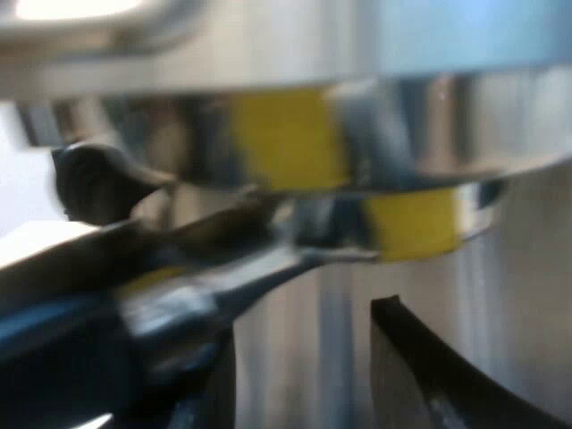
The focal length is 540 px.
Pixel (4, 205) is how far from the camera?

60.6 centimeters

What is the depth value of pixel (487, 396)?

8.1 centimeters

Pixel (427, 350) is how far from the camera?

9.7 centimeters

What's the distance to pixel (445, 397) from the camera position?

8.3 centimeters

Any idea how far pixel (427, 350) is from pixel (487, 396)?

1.7 centimeters

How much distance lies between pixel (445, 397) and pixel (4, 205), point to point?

62.6 centimeters

